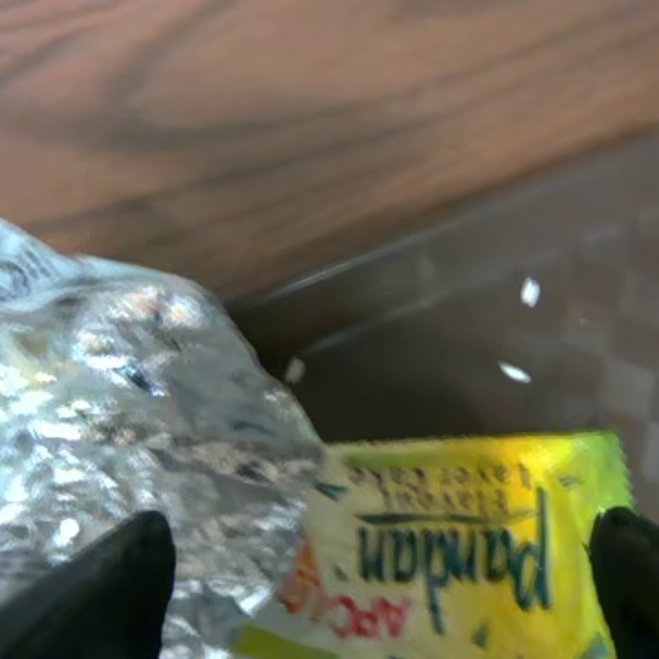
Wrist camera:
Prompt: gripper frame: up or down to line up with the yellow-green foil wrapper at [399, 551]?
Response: down

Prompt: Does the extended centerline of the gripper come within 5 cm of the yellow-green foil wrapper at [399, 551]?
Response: yep

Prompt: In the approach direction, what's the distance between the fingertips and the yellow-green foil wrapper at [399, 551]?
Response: roughly 1.8 cm

